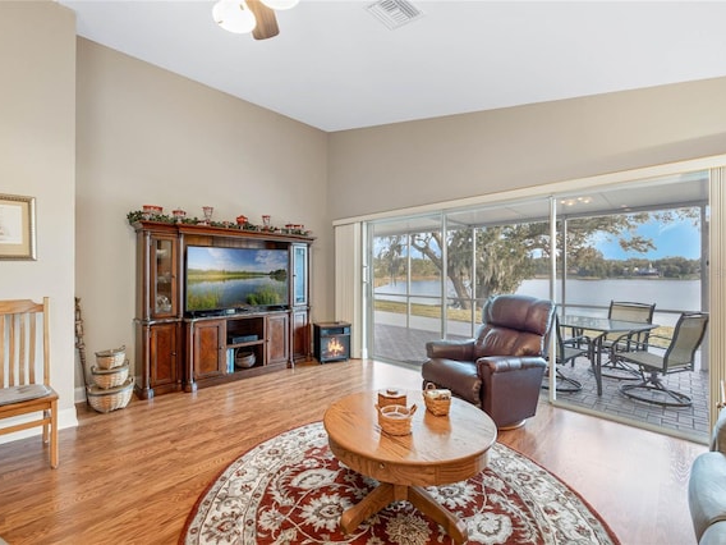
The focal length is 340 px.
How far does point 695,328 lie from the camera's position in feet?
10.1

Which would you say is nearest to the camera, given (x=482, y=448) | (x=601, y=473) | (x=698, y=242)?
(x=482, y=448)

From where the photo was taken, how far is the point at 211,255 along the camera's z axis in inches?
159

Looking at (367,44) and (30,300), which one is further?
(367,44)

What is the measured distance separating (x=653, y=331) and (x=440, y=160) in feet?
9.73

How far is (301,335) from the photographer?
4.94 meters

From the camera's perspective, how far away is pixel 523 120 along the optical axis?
146 inches

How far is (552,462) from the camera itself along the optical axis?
2402mm

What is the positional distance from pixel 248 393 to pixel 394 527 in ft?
7.87

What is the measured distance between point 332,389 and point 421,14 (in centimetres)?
358

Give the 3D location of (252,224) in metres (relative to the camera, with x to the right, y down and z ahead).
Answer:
(-1.50, -0.65, 4.55)

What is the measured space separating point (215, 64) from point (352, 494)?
4245 millimetres

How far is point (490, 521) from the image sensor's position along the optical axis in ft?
5.91

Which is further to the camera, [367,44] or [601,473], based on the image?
[367,44]

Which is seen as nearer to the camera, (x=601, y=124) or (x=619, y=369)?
(x=601, y=124)

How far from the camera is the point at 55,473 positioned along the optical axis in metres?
2.13

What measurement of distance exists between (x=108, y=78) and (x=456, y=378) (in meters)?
4.58

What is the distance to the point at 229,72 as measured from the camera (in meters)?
3.83

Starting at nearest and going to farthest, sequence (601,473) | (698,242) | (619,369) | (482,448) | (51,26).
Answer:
1. (482,448)
2. (601,473)
3. (51,26)
4. (698,242)
5. (619,369)

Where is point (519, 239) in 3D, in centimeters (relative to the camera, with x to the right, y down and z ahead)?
(192, -40, 428)

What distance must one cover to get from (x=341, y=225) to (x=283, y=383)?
102 inches

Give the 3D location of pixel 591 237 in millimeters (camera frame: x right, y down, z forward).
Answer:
(2669, -413, 4106)

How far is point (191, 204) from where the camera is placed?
4.16m
